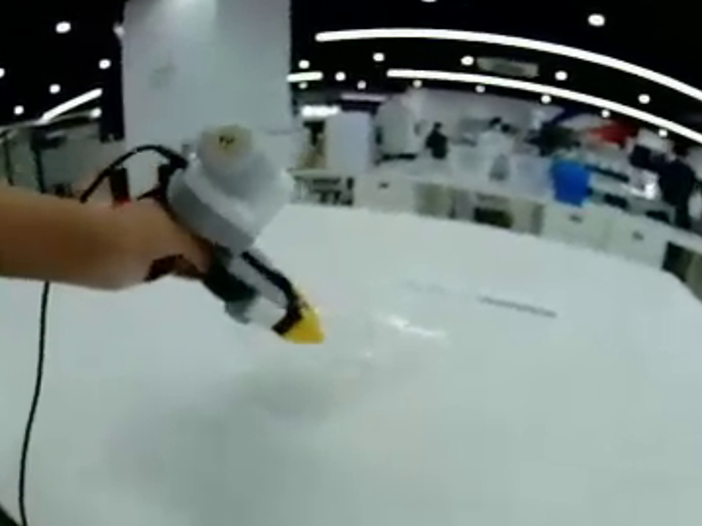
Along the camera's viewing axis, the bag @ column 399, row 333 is 50 cm out.
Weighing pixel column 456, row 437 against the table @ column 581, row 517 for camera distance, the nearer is the table @ column 581, row 517.
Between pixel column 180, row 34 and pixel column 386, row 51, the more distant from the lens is pixel column 386, row 51.
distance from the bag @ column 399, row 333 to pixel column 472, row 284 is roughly 24 cm
